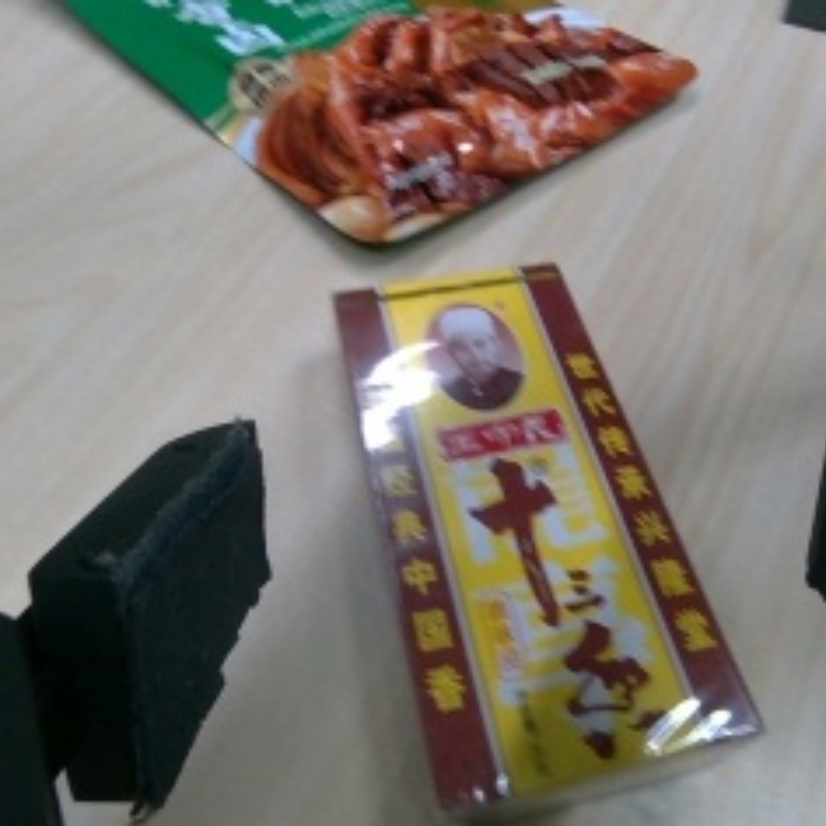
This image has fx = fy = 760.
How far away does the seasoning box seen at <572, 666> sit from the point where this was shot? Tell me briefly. 0.135 metres or so.
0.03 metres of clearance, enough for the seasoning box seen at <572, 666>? Nope.
